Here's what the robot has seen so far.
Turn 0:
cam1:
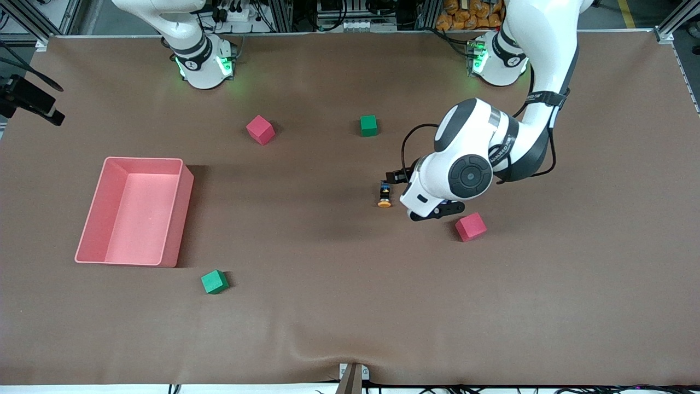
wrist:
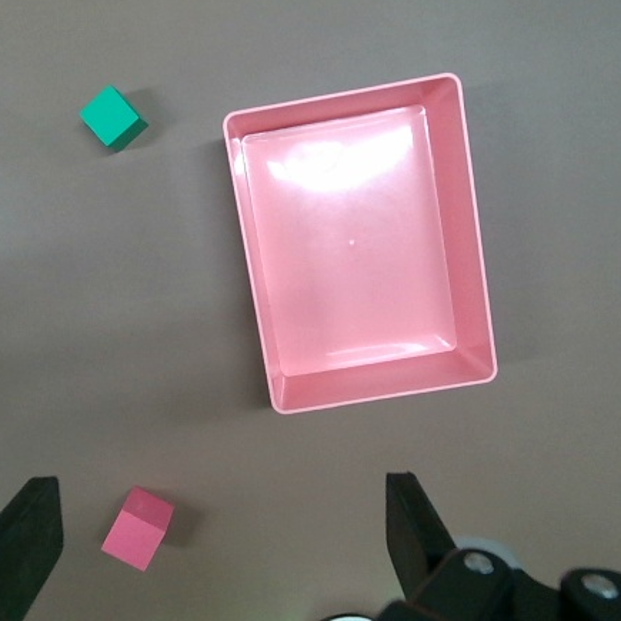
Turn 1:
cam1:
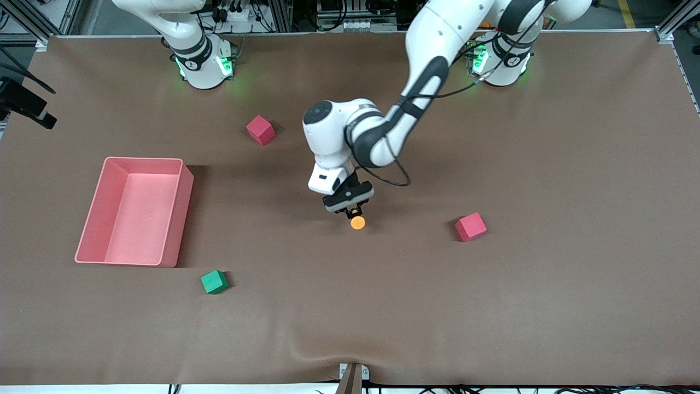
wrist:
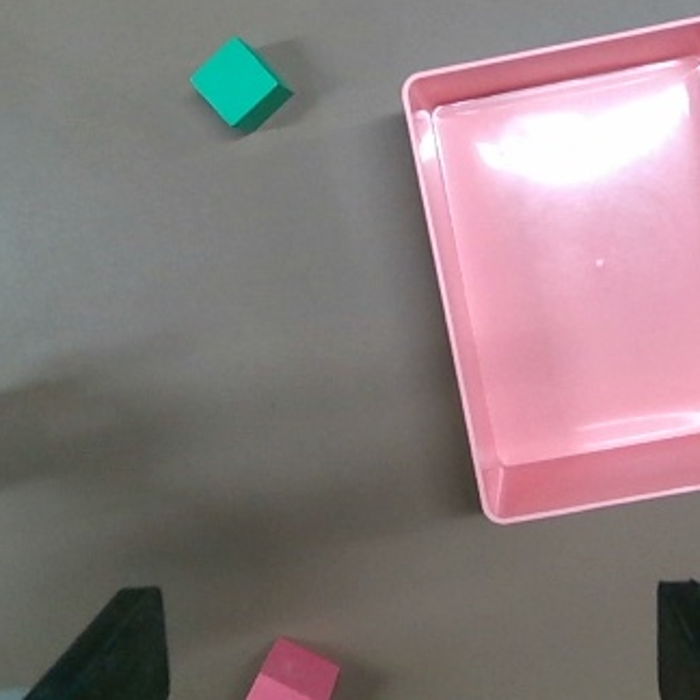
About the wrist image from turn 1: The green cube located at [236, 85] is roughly 6.0 cm across.
